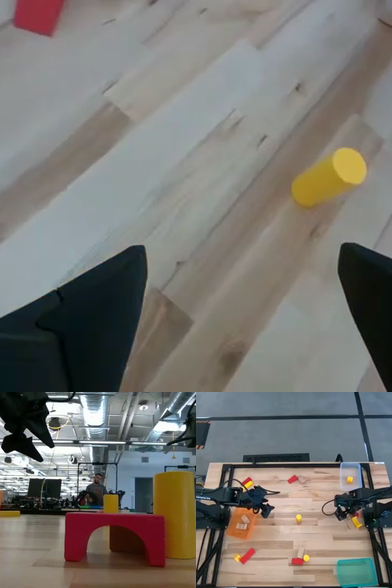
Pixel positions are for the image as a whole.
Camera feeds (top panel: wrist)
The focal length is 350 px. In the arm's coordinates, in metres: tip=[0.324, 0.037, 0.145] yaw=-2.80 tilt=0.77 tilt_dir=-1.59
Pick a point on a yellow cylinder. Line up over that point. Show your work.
Yellow cylinder: pixel (328, 178)
Going straight down, the gripper lands at: (153, 300)
Error right in the picture ~ 0.115 m
Error up in the picture ~ 0.087 m
Picture right, in the arm's axes = (cos(yaw), sin(yaw)) = (cos(-2.80), sin(-2.80)) = (-0.942, -0.335)
Picture up, in the arm's axes = (-sin(yaw), cos(yaw)) = (0.335, -0.942)
Move = error right * picture right + error up * picture up = 0.115 * (-0.942, -0.335) + 0.087 * (0.335, -0.942) = (-0.079, -0.120) m
New position = tip + move = (0.324, 0.037) + (-0.079, -0.120) = (0.245, -0.083) m
Length of the move = sqrt((-0.079)**2 + (-0.120)**2) = 0.144 m
Lined up before the move (within 0.02 m)? 0.144 >= 0.02, so no
